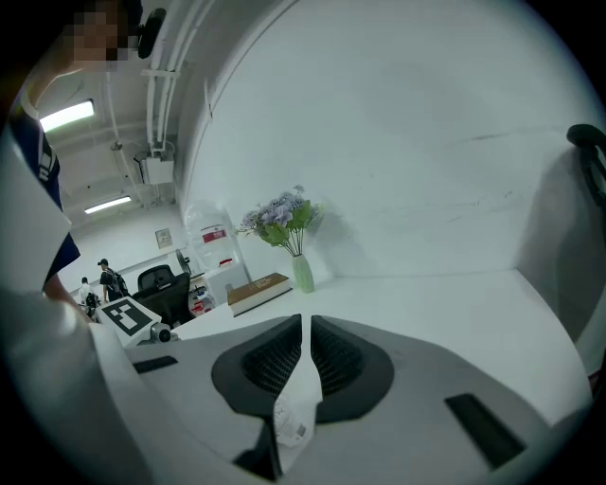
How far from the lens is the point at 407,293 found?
0.944 ft

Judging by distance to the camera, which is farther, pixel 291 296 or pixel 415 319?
pixel 291 296

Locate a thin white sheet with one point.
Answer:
(295, 406)

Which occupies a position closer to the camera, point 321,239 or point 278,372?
point 278,372

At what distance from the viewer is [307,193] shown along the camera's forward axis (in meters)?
0.507

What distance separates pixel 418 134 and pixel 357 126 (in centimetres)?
16.7

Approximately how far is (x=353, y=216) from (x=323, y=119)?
337mm

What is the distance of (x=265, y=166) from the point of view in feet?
2.017

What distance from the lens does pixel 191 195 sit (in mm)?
2003

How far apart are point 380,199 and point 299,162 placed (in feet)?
1.040

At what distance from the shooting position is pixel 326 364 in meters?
0.075

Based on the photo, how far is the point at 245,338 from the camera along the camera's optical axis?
0.067 m

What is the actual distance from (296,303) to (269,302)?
11.4cm

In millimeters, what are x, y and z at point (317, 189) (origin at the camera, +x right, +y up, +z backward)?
(48, 183, -475)

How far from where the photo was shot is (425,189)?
0.903 ft

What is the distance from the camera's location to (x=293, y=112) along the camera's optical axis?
43.9 centimetres

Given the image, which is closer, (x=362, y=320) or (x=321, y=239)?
(x=362, y=320)

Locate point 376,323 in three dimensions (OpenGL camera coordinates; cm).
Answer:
(14.2, -15.8, -24.1)
